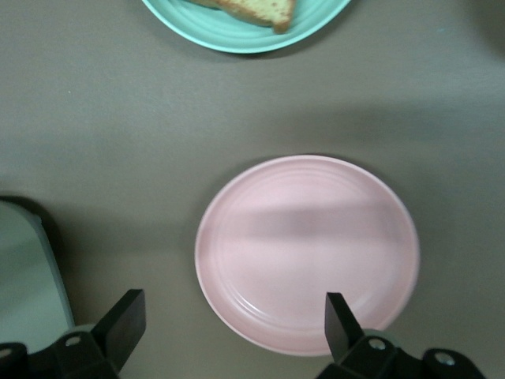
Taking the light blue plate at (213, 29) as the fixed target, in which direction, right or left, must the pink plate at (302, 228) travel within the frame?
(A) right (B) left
(B)
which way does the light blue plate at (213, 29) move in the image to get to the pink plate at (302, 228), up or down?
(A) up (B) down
(B)
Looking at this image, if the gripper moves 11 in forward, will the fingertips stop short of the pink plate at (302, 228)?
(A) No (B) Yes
(A)
